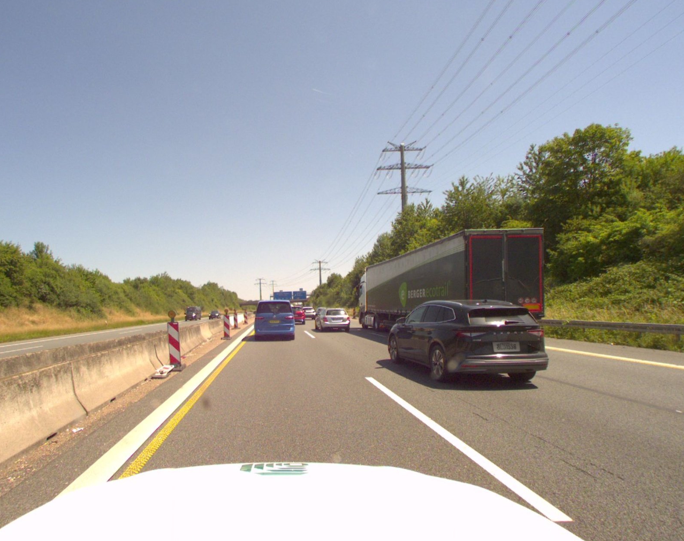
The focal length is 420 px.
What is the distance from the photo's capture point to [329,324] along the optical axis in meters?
24.7

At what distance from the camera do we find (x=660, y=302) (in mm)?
19578

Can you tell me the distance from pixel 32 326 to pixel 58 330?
519cm

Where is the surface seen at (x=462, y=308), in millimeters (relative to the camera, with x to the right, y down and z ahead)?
(2163, 735, 8377)

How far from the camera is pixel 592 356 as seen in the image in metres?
12.8

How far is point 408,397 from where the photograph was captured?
6.97 meters

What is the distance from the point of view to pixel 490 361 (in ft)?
25.3

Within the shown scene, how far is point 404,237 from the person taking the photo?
61.4 metres

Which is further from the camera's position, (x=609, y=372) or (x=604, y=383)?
(x=609, y=372)

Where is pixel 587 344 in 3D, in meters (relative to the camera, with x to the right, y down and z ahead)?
(8.52, 2.70, 16.63)

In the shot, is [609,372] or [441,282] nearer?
[609,372]

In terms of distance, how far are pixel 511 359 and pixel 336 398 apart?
124 inches

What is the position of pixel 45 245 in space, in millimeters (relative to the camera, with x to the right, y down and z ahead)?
(-49549, -4275, 62738)

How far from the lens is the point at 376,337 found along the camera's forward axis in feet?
66.7

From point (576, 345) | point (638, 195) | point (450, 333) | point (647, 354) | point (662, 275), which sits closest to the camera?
point (450, 333)

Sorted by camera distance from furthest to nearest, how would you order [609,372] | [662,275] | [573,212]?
[573,212]
[662,275]
[609,372]

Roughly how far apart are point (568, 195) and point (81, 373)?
35166 mm

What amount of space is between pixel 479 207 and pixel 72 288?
161 ft

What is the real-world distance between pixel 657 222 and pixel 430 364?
21.8 meters

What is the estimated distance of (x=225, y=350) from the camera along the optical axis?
14.3m

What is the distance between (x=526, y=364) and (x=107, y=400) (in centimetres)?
707

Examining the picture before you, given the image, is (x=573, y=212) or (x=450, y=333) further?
(x=573, y=212)

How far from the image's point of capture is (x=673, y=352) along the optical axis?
46.4 ft
